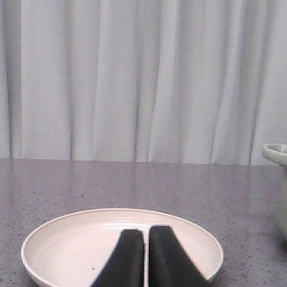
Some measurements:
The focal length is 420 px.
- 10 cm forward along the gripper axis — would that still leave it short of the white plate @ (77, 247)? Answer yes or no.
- yes
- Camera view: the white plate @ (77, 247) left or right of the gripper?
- left
